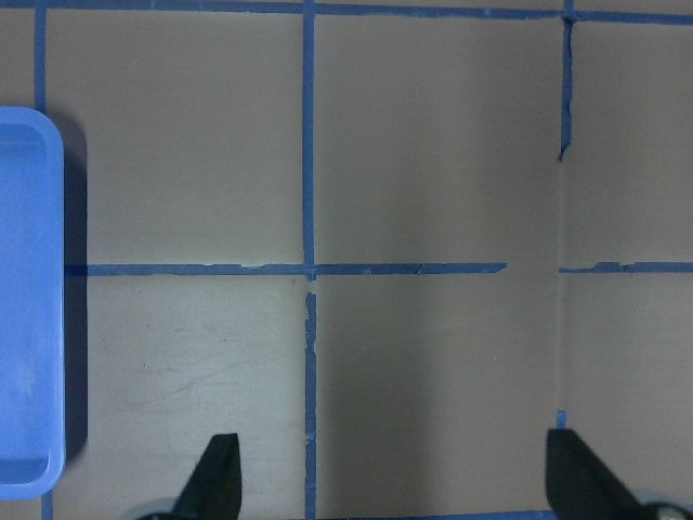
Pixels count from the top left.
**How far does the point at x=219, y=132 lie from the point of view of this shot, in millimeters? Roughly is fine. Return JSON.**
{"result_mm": 459}

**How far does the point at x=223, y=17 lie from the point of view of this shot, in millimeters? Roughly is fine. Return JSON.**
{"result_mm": 457}

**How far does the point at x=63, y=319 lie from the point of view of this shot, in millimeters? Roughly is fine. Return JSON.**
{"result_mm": 429}

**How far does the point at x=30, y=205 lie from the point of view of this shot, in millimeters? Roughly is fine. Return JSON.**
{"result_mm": 450}

